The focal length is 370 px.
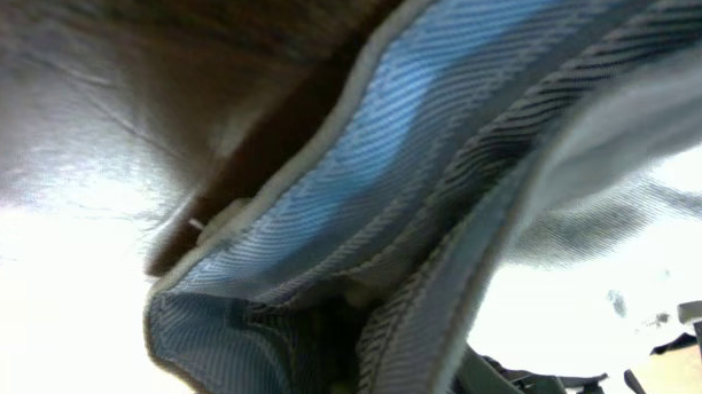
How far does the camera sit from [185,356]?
78mm

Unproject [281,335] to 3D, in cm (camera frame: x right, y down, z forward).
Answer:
(-1.5, 3.1, 8.3)

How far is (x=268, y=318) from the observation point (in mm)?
84

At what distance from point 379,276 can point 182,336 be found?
0.148ft

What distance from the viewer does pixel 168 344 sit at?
78 millimetres

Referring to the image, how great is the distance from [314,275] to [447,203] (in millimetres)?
34

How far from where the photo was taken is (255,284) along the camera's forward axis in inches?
3.26

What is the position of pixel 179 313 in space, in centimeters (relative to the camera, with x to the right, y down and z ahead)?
(-3.6, 2.4, 7.8)

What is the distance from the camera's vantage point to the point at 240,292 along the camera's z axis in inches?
3.28

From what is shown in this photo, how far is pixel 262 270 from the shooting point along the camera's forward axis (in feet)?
0.26

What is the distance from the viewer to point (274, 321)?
84 mm

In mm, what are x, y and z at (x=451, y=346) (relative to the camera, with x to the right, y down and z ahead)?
(18, 26, 65)

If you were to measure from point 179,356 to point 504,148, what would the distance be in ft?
0.26

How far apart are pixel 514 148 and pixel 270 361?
6.3 cm

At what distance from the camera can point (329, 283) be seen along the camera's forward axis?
0.299 ft

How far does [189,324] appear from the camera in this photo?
79 millimetres

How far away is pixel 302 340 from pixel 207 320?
25 millimetres
